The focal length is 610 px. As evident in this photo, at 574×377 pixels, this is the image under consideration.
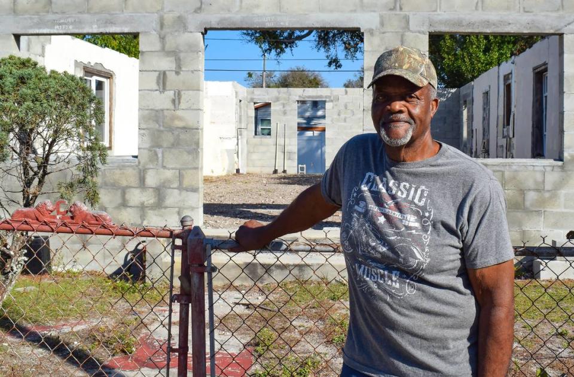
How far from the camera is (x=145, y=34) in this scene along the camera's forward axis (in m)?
7.66

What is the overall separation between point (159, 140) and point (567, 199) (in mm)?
5269

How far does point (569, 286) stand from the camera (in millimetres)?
7043

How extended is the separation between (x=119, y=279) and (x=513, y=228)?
5015 millimetres

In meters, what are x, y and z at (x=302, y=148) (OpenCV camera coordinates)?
(0.83, -2.09, 31.86)

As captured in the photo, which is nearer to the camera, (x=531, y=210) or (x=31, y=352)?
(x=31, y=352)

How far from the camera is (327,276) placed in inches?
273

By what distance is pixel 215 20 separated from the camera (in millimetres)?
7598

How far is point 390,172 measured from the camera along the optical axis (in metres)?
2.04

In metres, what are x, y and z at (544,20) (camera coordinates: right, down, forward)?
(3.20, -2.08, 7.52)

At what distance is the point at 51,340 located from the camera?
4918 millimetres

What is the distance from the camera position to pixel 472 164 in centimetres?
193

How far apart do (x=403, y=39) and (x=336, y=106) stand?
1826cm

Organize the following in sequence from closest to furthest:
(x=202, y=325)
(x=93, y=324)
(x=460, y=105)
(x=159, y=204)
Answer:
(x=202, y=325) → (x=93, y=324) → (x=159, y=204) → (x=460, y=105)

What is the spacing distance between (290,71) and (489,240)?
5380 cm

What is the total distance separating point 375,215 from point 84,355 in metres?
3.40

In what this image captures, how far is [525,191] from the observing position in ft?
25.7

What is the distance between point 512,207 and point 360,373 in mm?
6384

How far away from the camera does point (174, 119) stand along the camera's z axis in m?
7.68

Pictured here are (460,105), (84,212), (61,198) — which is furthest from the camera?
(460,105)

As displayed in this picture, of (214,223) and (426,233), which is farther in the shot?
(214,223)

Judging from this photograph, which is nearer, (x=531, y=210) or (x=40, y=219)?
(x=40, y=219)

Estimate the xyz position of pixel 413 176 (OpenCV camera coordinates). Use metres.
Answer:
(0.41, -0.04, 1.98)
